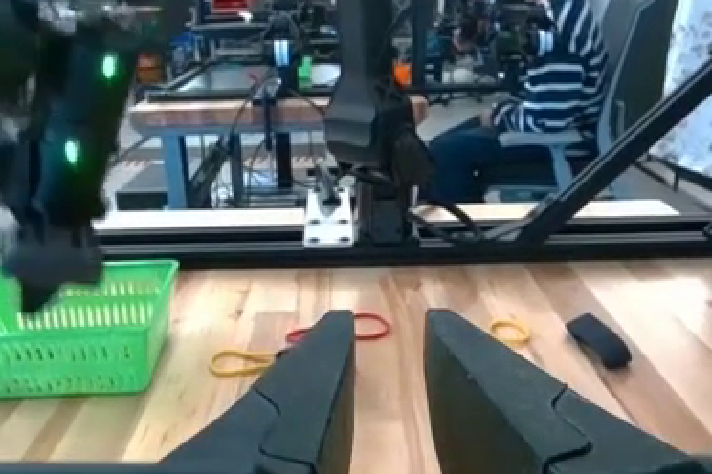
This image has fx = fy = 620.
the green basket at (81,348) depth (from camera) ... 0.402 m.
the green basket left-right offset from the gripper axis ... 0.179 m left.
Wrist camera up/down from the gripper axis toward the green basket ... Down.
